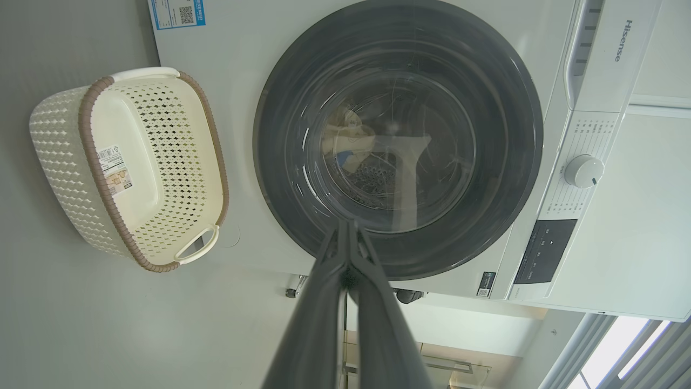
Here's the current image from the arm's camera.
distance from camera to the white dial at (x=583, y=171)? 40.3 centimetres from the camera.
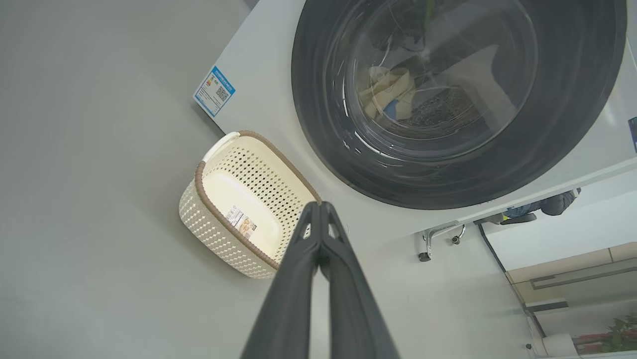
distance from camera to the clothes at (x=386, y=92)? 51.4 centimetres from the camera.
